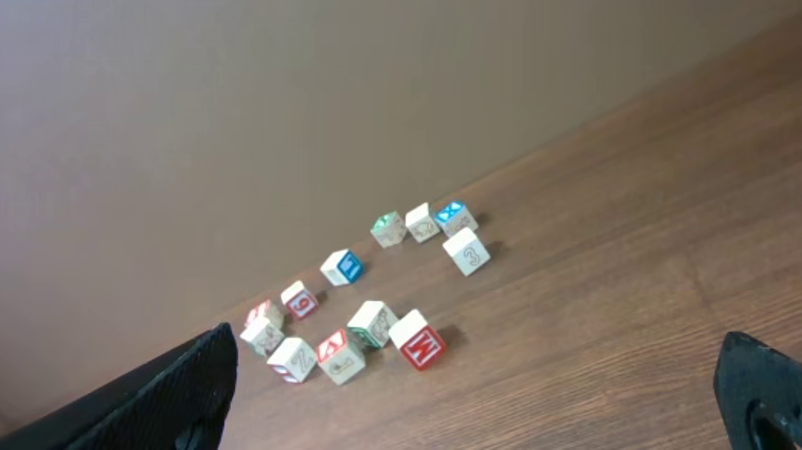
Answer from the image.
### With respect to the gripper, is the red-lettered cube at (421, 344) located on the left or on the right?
left

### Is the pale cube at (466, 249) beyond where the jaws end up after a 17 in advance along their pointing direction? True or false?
False

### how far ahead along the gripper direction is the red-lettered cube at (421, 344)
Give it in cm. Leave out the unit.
22

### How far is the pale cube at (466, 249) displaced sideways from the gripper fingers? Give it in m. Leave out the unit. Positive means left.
+0.01

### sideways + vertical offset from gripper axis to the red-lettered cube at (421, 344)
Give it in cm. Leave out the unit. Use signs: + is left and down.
+4, +21

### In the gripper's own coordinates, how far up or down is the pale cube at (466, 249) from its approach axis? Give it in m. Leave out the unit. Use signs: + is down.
+0.18

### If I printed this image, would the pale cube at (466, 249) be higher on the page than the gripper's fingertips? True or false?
True

